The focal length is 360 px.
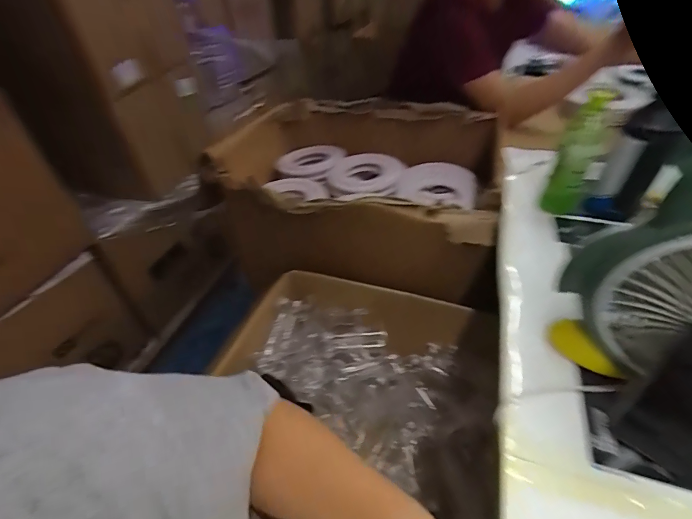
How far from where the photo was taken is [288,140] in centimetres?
109.9

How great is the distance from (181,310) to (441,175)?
1092mm

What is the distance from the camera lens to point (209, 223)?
1.312 m

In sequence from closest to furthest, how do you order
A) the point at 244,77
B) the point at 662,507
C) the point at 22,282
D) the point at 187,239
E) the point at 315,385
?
1. the point at 662,507
2. the point at 315,385
3. the point at 22,282
4. the point at 187,239
5. the point at 244,77

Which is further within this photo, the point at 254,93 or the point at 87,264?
the point at 254,93

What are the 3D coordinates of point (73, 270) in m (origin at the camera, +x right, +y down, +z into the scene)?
(-0.725, 0.030, 0.965)

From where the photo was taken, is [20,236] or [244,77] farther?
[244,77]

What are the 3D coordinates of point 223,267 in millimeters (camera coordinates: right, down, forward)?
(-497, 33, 1465)

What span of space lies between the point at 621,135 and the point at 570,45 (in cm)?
64.3

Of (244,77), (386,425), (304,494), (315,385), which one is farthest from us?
(244,77)

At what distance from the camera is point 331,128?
1.061 m

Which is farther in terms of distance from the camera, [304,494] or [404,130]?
[404,130]

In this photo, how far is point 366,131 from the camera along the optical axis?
1.020 meters

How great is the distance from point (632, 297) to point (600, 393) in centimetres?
12.6

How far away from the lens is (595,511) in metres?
0.335

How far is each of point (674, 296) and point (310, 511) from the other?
15.01 inches

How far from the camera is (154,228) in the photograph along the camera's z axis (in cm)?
121.4

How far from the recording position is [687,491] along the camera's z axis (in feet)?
1.126

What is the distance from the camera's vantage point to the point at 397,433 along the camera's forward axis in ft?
2.476

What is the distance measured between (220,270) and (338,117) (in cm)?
80.2

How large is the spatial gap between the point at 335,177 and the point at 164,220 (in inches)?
24.61

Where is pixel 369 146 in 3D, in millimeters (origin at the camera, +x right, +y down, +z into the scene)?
(69, -336, 1075)

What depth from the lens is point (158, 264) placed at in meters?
1.300
